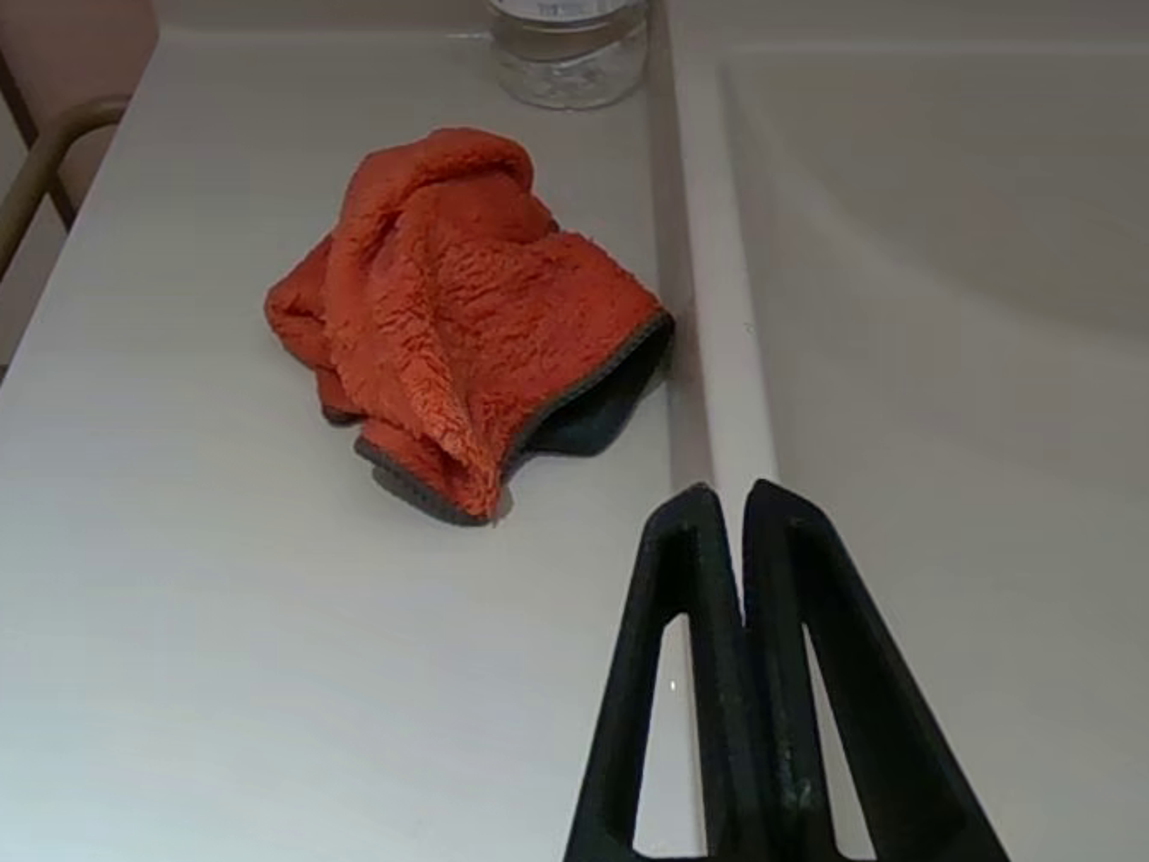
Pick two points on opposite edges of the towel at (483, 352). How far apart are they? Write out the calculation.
Physical span ≈ 10.2 cm
Opposite edges: (342, 196), (578, 457)
Span in the image = √((578 - 342)² + (457 - 196)²) = 352 px
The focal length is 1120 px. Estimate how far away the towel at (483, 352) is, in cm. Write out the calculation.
Depth = focal length · physical span / span in the image = 1120 · 10.2 / 352 = 32.5 cm
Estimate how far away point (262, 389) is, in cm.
36.8
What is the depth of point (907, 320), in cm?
44.8
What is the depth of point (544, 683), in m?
0.299
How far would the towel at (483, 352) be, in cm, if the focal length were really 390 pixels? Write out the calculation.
Depth = focal length · physical span / span in the image = 390 · 10.2 / 352 = 11.3 cm
